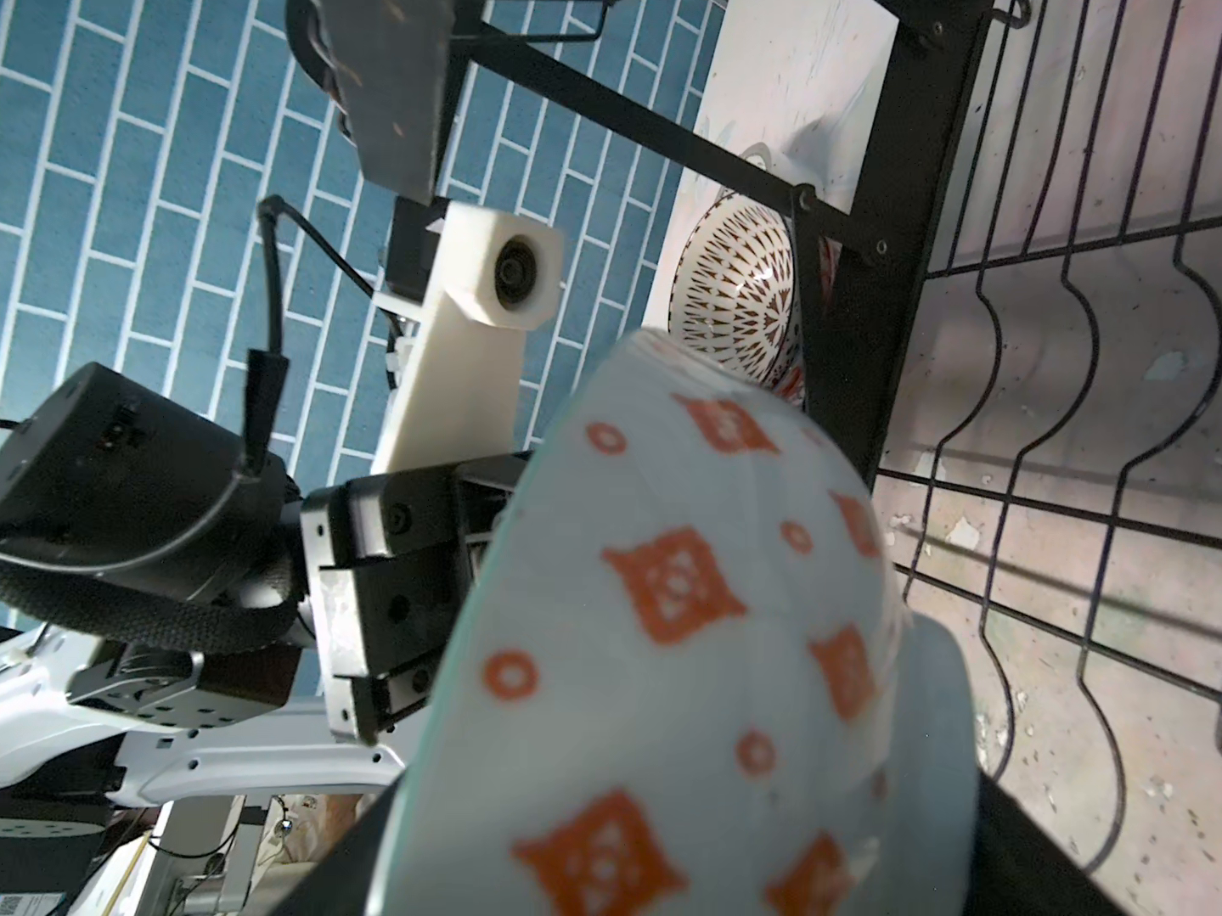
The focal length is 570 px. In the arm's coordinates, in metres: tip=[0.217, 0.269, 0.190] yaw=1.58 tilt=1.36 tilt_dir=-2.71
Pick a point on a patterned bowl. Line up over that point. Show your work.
Patterned bowl: pixel (668, 647)
Where the gripper would land: (1216, 801)
Error right in the image: about 0.044 m, ignoring height (the point only appears left of the landing spot because of the viewpoint)
Error up in the image: about 0.002 m
Image right, in the arm's axes = (cos(yaw), sin(yaw)) = (cos(1.58), sin(1.58)) = (-0.009, 1.000)
Image up, in the arm's axes = (-sin(yaw), cos(yaw)) = (-1.000, -0.009)
Move = error right * image right + error up * image up = 0.044 * (-0.009, 1.000) + 0.002 * (-1.000, -0.009) = (-0.002, 0.044) m
Target = tip + move = (0.217, 0.269) + (-0.002, 0.044) = (0.215, 0.313) m
Distance to move = sqrt((-0.002)^2 + 0.044^2) = 0.044 m
Lined up before the move (within 0.02 m)? 0.044 >= 0.02, so no
